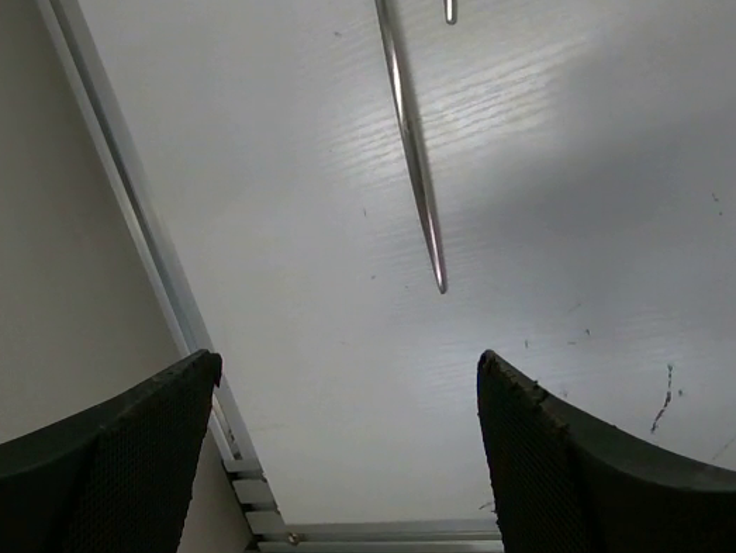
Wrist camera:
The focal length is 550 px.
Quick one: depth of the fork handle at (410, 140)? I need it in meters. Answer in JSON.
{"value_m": 0.288}
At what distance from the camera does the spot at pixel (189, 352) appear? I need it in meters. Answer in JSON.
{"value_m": 0.390}
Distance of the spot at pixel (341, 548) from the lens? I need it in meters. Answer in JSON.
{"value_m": 0.395}
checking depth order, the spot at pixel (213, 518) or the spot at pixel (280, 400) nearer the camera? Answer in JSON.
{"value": "spot at pixel (280, 400)"}
